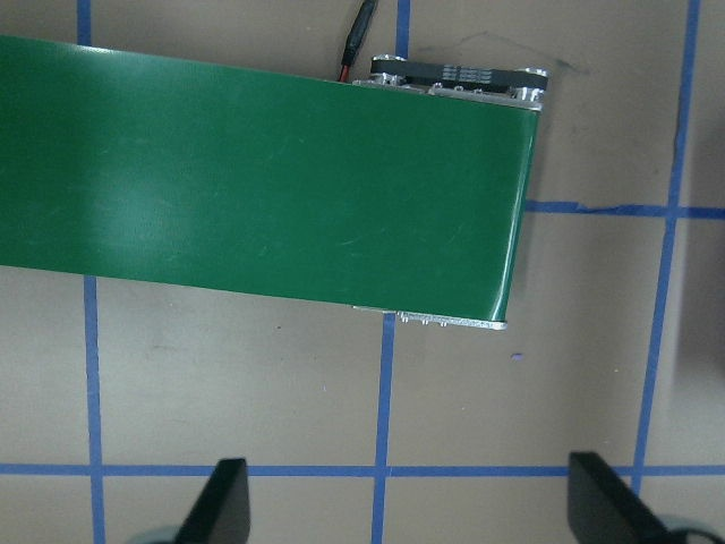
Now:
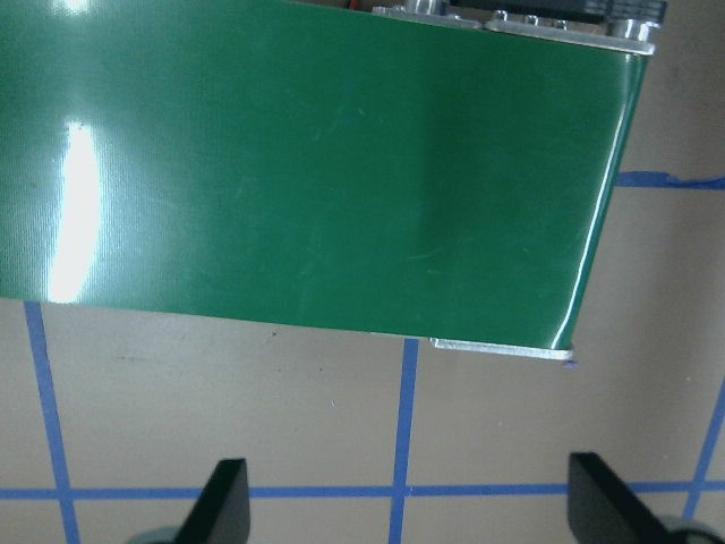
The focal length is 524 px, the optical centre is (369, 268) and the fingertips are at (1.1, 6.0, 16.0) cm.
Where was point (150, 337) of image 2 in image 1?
[180, 329]
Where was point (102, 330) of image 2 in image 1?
[143, 322]
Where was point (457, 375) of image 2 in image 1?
[425, 365]
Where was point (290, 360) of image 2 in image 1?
[291, 350]
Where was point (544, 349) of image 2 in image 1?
[483, 321]
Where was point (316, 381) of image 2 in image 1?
[311, 368]
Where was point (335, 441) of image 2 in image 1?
[327, 423]
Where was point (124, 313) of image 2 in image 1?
[160, 307]
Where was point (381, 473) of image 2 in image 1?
[365, 453]
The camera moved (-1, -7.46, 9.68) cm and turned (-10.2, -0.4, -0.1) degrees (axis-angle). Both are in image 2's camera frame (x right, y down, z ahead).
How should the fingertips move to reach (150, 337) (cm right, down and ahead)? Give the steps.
Same point in image 1: (180, 329)
Lens distortion: small
Corrected for the turn = (180, 329) rotated by (10.2, 0.4, 0.1) degrees = (185, 235)
Shift in y = 235 − 337 = -102 px
Pixels from centre = 235 − 268 = -33 px
Depth = (focal length × move down − pixels from centre × move ahead) / shift = (524 × (-7.46) − (-33) × 9.68) / (-102) = (-3909.04 − (-319.44)) / (-102) = -3589.6 / (-102) = 35.2 cm
Right of the camera = (x − centre x) × depth / focal length = (150 − 369) × 35.2 / 524 = -14.7 cm
Down from the camera = (y − centre y) × depth / focal length = (337 − 268) × 35.2 / 524 = 4.6 cm
Offset = (right, down, depth) − fingertips = (-14.7, 4.6, 35.2) − (1.1, 6.0, 16.0) = (-15.8, -1.4, 19.2) cm
Would closing now pinch that exact spot? no
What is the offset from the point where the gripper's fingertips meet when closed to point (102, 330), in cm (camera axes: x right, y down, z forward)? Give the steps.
Same point in image 1: (143, 322)
Lens distortion: small
Corrected for the turn = (143, 322) rotated by (10.2, 0.4, 0.1) degrees = (148, 228)
Shift in y = 228 − 330 = -102 px
Pixels from centre = 228 − 268 = -40 px
Depth = (focal length × move down − pixels from centre × move ahead) / shift = (524 × (-7.46) − (-40) × 9.68) / (-102) = (-3909.04 − (-387.2)) / (-102) = -3521.84 / (-102) = 34.5 cm
Right of the camera = (x − centre x) × depth / focal length = (102 − 369) × 34.5 / 524 = -17.6 cm
Down from the camera = (y − centre y) × depth / focal length = (330 − 268) × 34.5 / 524 = 4.1 cm
Offset = (right, down, depth) − fingertips = (-17.6, 4.1, 34.5) − (1.1, 6.0, 16.0) = (-18.7, -1.9, 18.5) cm
Would closing now pinch that exact spot? no
